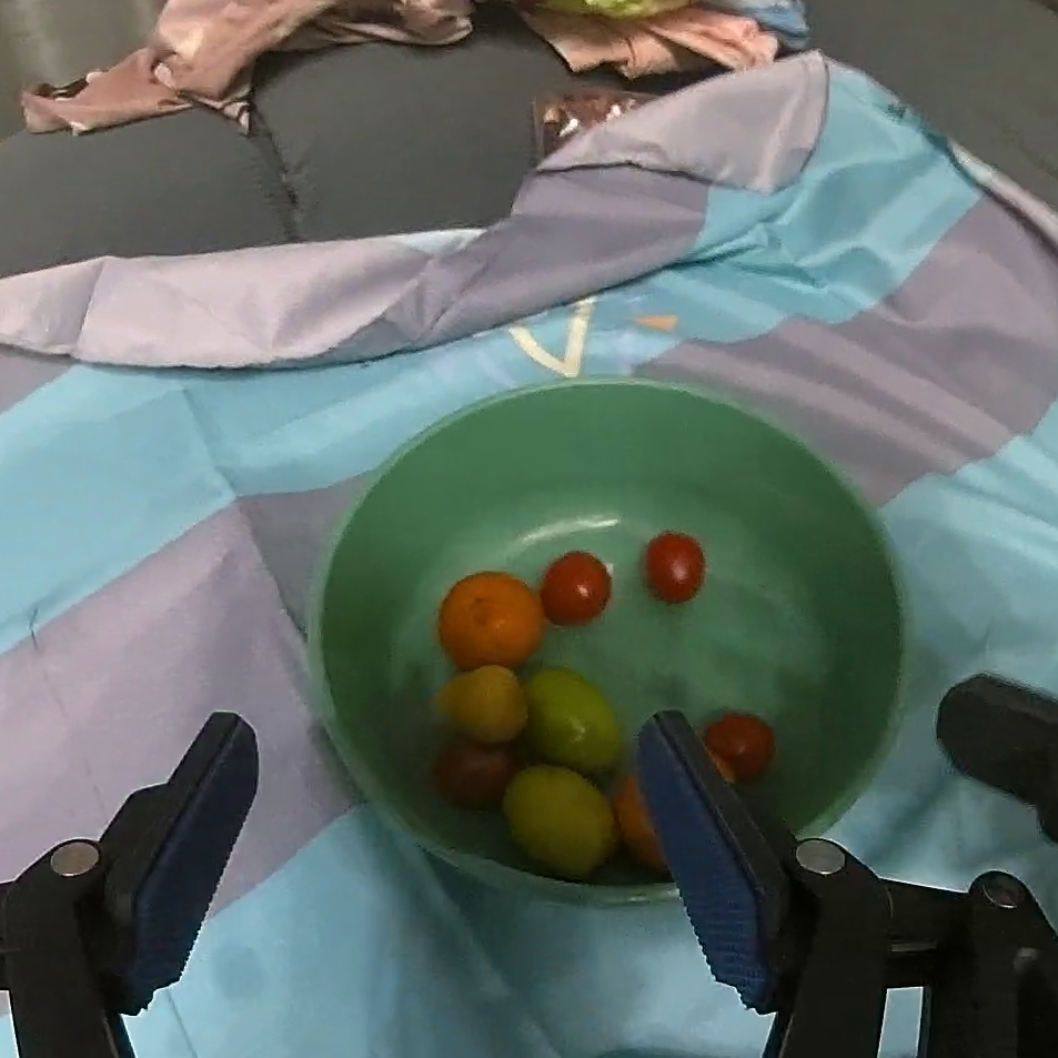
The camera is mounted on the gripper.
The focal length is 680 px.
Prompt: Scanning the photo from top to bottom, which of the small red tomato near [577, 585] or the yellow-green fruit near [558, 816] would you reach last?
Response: The yellow-green fruit

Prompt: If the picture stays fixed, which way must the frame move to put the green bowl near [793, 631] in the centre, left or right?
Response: Right

